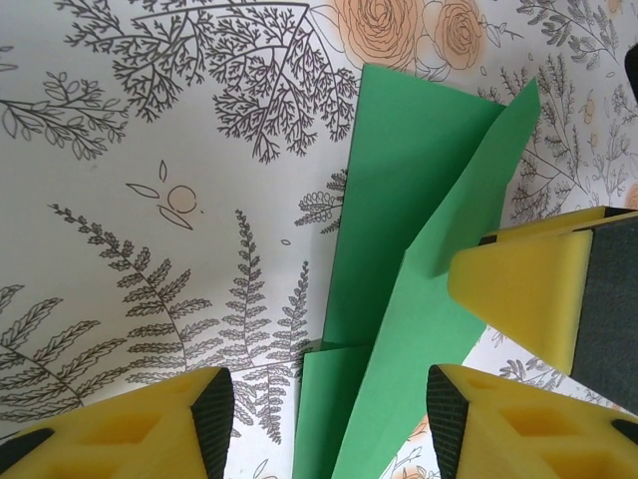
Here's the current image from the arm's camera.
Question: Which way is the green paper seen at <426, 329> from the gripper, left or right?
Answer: Right, no doubt.

